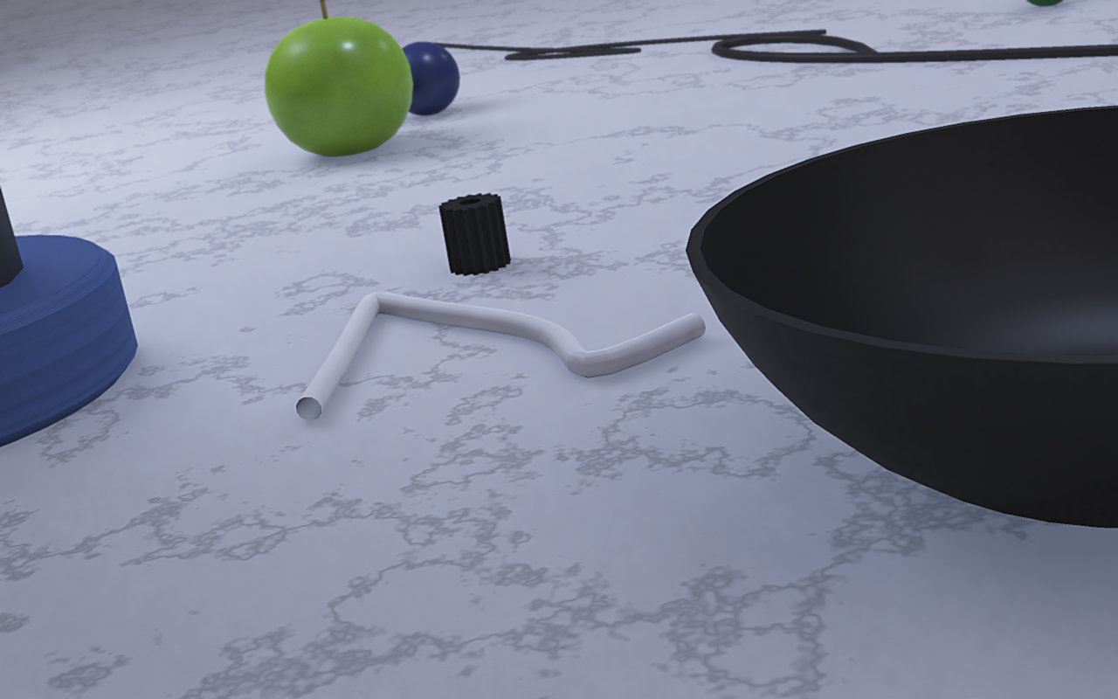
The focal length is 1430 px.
**Question:** Need depth of the gear @ (475,234) from the camera. Tell me briefly.
**Answer:** Looks like 47.8 cm.

**Question:** Is the spot at pixel (897,154) at less than 20 cm from the camera? Answer yes or no.
**Answer:** No.

**Question:** Estimate how far from the lens the spot at pixel (65,103) is. Tell me briefly.
**Answer:** The depth is 104.9 cm.

**Question:** Give me the depth of the spot at pixel (89,302). Tell me briefly.
**Answer:** It's 41.1 cm away.

